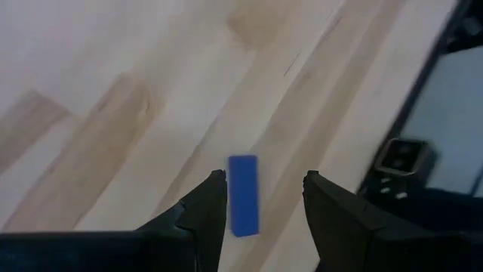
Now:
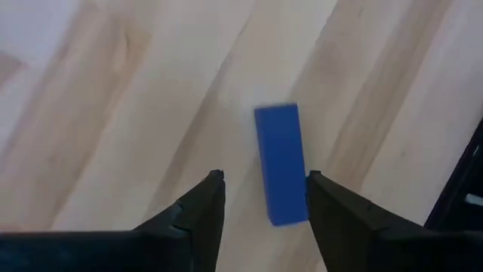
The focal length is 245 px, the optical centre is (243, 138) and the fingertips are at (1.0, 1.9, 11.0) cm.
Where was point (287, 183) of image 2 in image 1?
[246, 208]
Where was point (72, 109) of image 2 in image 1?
[101, 148]
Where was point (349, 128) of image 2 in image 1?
[287, 174]
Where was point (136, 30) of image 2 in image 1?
[154, 97]
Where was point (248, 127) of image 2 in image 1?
[224, 168]
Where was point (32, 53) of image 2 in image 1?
[77, 106]
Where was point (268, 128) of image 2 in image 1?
[237, 171]
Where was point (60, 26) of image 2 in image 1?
[102, 90]
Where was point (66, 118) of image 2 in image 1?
[96, 153]
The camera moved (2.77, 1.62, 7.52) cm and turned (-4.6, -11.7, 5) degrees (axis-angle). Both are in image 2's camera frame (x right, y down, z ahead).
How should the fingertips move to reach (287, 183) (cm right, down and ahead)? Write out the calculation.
In image 1: (246, 208)
Lens distortion: small
Without the rotation = (246, 208) rotated by (4.6, 11.7, -5) degrees = (302, 186)
Shift in x = 302 - 287 = 15 px
Pixels from centre = 302 - 243 = 59 px
Depth = (focal length * move right - pixels from centre * move ahead) / shift = (245 * 2.77 - 59 * 7.52) / 15 = (678.65 - 443.68) / 15 = 234.97 / 15 = 15.7 cm
Right of the camera = (x - centre x) * depth / focal length = (287 - 243) * 15.7 / 245 = 2.8 cm
Down from the camera = (y - centre y) * depth / focal length = (183 - 138) * 15.7 / 245 = 2.9 cm
From the fingertips = (right, down, depth) - fingertips = (2.8, 2.9, 15.7) - (1.0, 1.9, 11.0) = (1.8, 1.0, 4.7) cm
Between the fingers? no
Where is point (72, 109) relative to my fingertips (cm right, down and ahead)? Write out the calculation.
In image 1: (101, 148)
Lens distortion: small
Without the rotation = (101, 148) rotated by (4.6, 11.7, -5) degrees = (162, 137)
Shift in x = 162 - 72 = 90 px
Pixels from centre = 162 - 243 = -81 px
Depth = (focal length * move right - pixels from centre * move ahead) / shift = (245 * 2.77 - (-81) * 7.52) / 90 = (678.65 - (-609.12)) / 90 = 1287.77 / 90 = 14.3 cm
Right of the camera = (x - centre x) * depth / focal length = (72 - 243) * 14.3 / 245 = -10.0 cm
Down from the camera = (y - centre y) * depth / focal length = (109 - 138) * 14.3 / 245 = -1.7 cm
From the fingertips = (right, down, depth) - fingertips = (-10.0, -1.7, 14.3) - (1.0, 1.9, 11.0) = (-11.0, -3.6, 3.3) cm
Between the fingers? no
